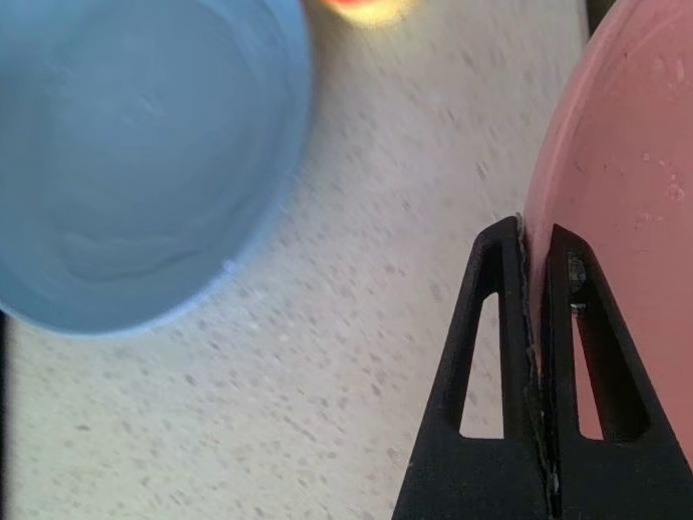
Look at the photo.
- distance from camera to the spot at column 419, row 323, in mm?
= 258
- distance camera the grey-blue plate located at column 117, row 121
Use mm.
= 327
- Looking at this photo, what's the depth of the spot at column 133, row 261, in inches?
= 12.3
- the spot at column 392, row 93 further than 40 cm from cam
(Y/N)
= N
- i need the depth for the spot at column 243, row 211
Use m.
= 0.283
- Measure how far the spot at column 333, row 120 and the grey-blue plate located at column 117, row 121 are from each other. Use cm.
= 10.9
